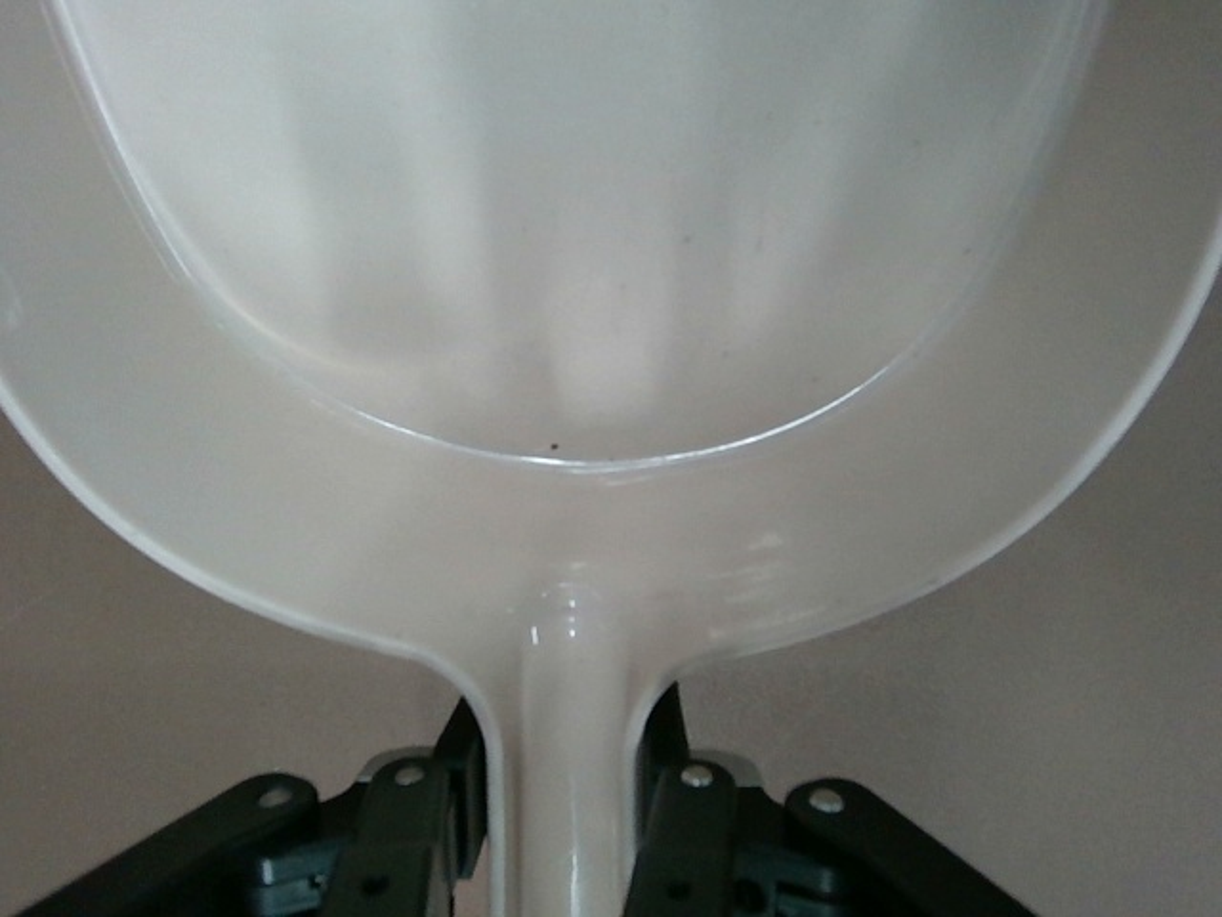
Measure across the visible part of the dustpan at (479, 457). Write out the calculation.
Actual size ≈ 19.1 cm
Edge pixels: (43, 456), (1097, 460)
Size in pixels = √((1097 − 43)² + (460 − 456)²) = 1054 px
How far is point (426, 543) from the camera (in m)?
0.168
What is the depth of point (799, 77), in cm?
15.9
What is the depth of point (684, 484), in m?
0.184
